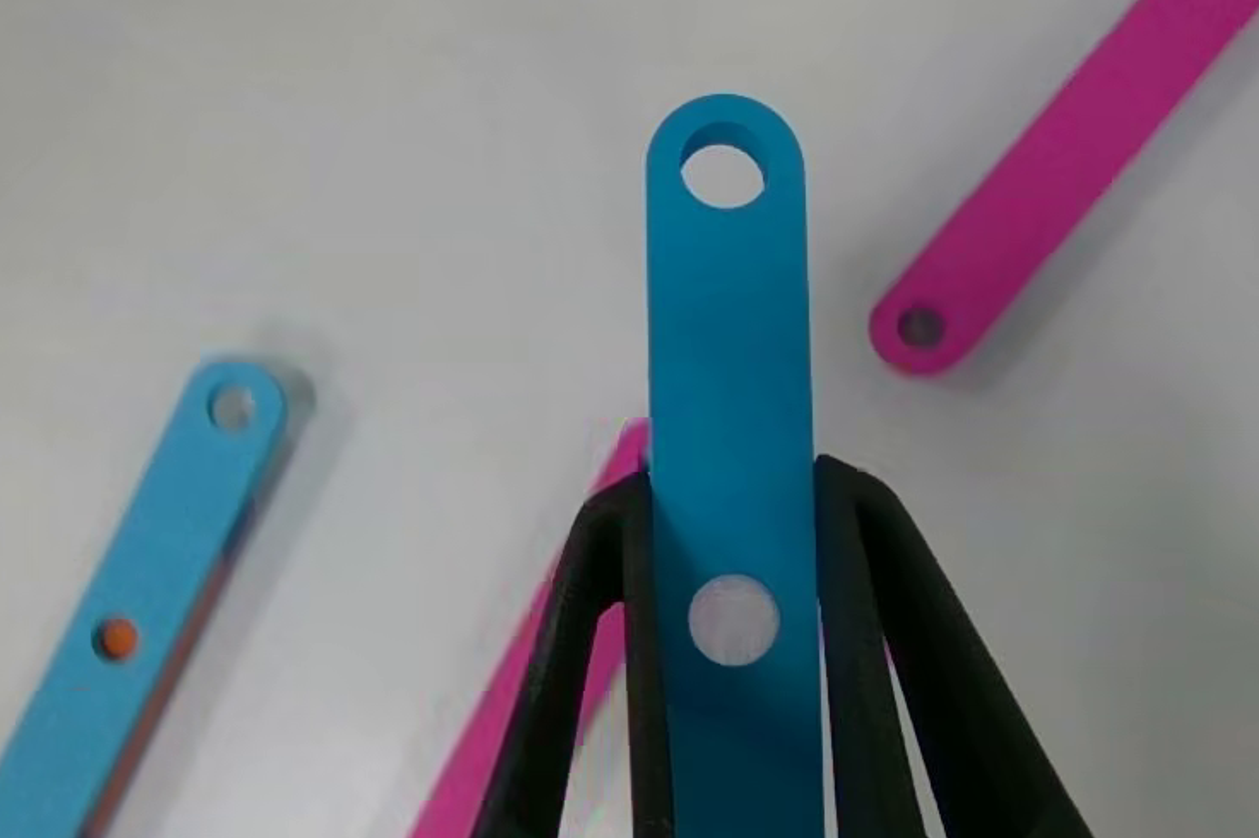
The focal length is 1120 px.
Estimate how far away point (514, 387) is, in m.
0.23
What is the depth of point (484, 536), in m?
0.22
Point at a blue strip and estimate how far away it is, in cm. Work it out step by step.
Pixel: (185, 517)
Opposite edges: (69, 625), (162, 673)
Span in pixels = √((162 - 69)² + (673 - 625)²) = 105 px
Real span ≈ 2.0 cm
Distance from the camera = focal length × real span / span in pixels = 1120 × 2.0 / 105 = 21.3 cm
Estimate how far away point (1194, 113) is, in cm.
22.7
